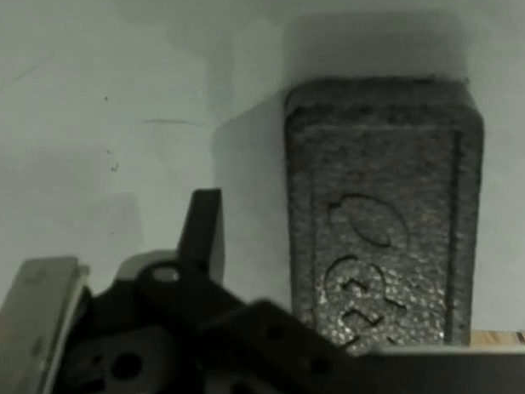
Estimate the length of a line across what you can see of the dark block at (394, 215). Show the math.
True size ~ 5.1 cm
Edges: (288, 215), (477, 215)
Apparent size = 477 - 288 = 189 px
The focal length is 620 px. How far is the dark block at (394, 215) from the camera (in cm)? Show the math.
Distance = focal length * true size / apparent size = 620 * 5.1 / 189 = 16.7 cm
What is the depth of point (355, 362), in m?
0.086
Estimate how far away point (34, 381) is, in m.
0.086
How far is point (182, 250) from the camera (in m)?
0.123
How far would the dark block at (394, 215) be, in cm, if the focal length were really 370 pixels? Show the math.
Distance = focal length * true size / apparent size = 370 * 5.1 / 189 = 10.0 cm
